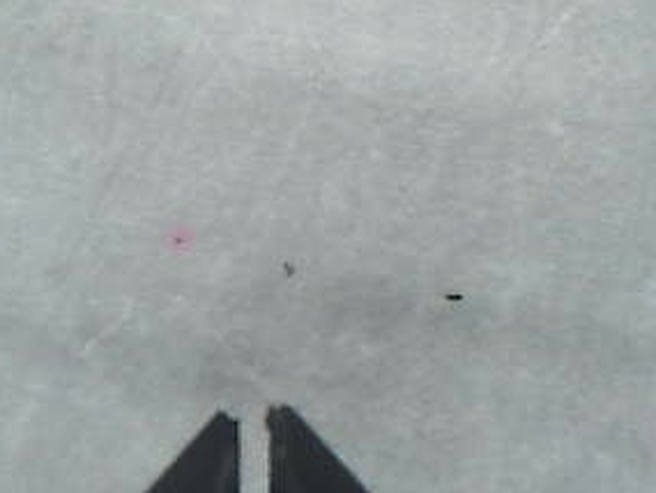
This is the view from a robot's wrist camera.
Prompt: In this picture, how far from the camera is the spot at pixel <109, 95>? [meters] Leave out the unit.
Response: 0.350

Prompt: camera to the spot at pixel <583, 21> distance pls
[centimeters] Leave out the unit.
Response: 37.0

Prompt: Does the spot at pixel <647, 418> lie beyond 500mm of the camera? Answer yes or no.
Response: no

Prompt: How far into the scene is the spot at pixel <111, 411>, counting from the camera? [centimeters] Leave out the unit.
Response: 31.7

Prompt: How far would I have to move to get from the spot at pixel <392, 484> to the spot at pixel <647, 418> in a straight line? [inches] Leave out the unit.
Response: 3.2

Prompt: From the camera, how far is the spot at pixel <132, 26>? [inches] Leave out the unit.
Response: 14.1

